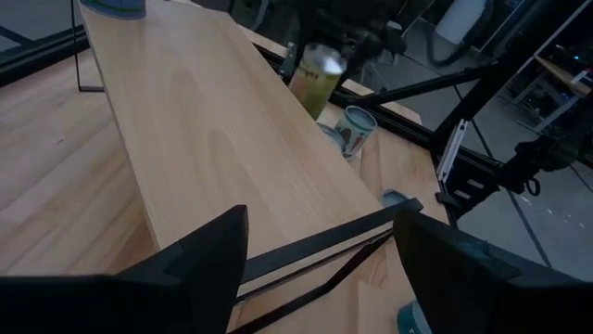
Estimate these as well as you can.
**Question:** Please report the distance between the lens and the spot at (x=390, y=215). Give it in centimeters.
**Answer:** 22.4

**Question:** Would the spot at (x=305, y=214) be more than 10cm from the camera in this shot? Return a boolean.
**Answer:** True

**Question:** Judging from the image, how far is the spot at (x=383, y=66) from the spot at (x=101, y=225), in centimeters?
**Answer:** 369.8

**Question:** Which is at less depth: the spot at (x=253, y=192) or the spot at (x=101, y=225)?
**Answer:** spot at (x=253, y=192)

**Question:** distance from camera to the spot at (x=515, y=234), in centimeters?
**Answer:** 240.4

**Question:** The spot at (x=383, y=66) vs the spot at (x=124, y=54): is the first one nearer the camera? Return a boolean.
**Answer:** False

**Question:** I'm wondering how far the spot at (x=124, y=54) is from the spot at (x=305, y=214). Give it in centimeters.
**Answer:** 22.8

